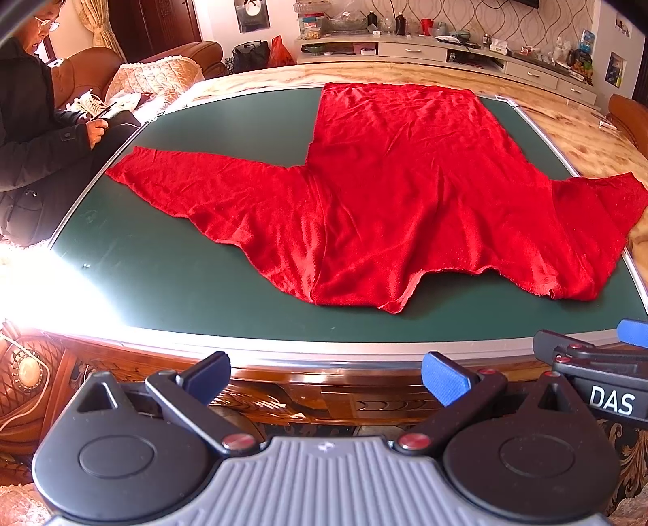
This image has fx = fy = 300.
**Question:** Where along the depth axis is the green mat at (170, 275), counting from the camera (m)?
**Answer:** Close to 0.282 metres.

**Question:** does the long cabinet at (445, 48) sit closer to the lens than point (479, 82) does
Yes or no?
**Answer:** No

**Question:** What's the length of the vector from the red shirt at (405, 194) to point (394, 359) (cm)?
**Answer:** 18.9 centimetres or so.

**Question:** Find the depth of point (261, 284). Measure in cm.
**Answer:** Its depth is about 26.6 centimetres.

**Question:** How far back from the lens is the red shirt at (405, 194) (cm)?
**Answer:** The depth is 31.8 centimetres.

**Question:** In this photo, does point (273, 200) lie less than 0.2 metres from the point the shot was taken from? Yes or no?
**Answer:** No

